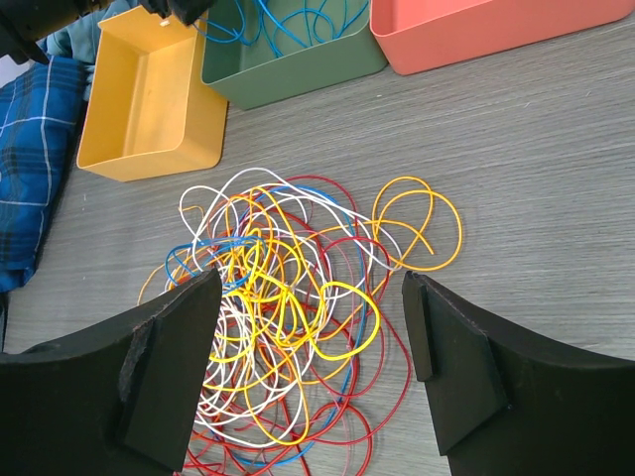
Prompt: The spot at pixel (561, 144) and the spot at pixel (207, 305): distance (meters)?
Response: 0.274m

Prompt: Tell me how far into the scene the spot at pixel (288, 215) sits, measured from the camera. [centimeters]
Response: 37.3cm

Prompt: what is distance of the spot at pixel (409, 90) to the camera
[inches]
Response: 13.6in

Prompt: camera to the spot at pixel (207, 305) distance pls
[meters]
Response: 0.135m

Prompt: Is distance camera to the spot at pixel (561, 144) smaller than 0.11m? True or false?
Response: false

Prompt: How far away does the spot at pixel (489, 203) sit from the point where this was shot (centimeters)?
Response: 29.4cm

